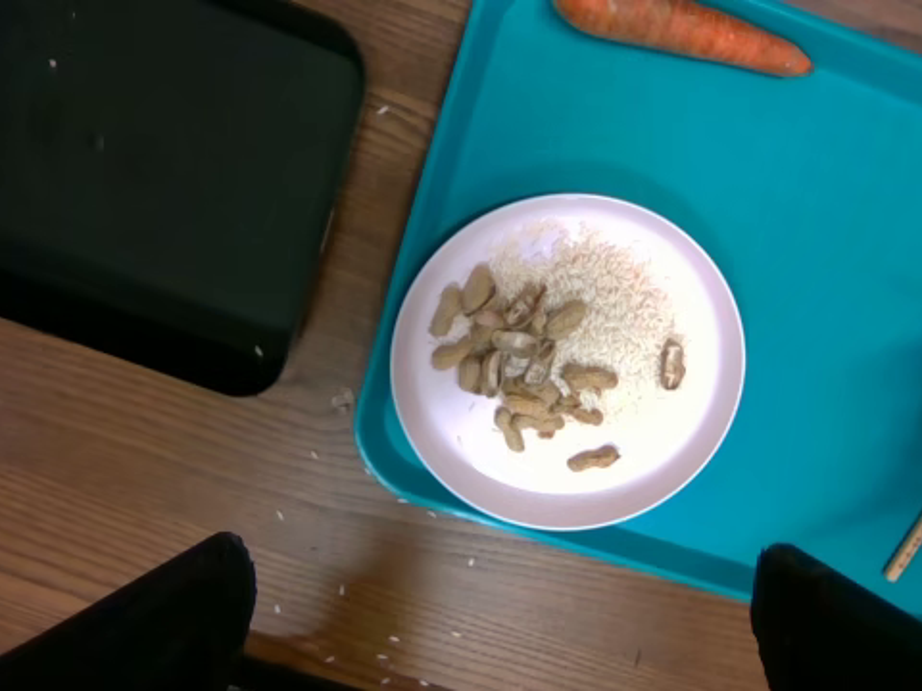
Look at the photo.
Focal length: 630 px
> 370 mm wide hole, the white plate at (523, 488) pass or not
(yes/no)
Yes
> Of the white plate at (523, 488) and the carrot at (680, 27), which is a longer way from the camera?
The white plate is deeper.
